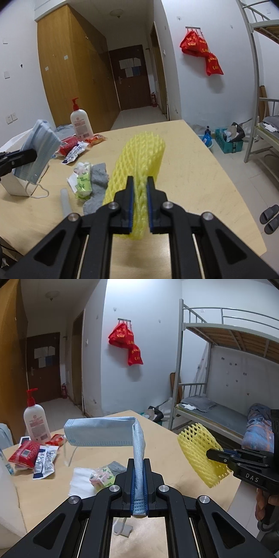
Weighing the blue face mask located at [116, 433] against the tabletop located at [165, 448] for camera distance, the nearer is the blue face mask.
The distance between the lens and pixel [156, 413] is 198.0 centimetres.
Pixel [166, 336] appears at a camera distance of 193.8 centimetres.
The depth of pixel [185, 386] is 224.4 centimetres.
